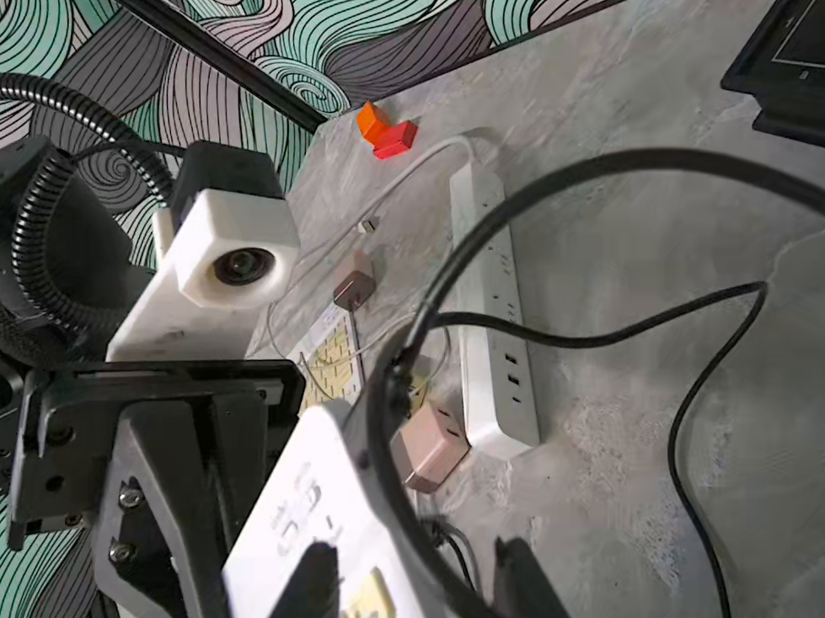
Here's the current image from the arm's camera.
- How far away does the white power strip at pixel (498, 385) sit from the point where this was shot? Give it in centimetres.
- 34.6 centimeters.
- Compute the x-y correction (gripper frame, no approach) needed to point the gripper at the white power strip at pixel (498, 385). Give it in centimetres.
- 5.6 centimeters right, then 13.6 centimeters down.
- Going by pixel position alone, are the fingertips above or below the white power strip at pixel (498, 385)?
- Below.
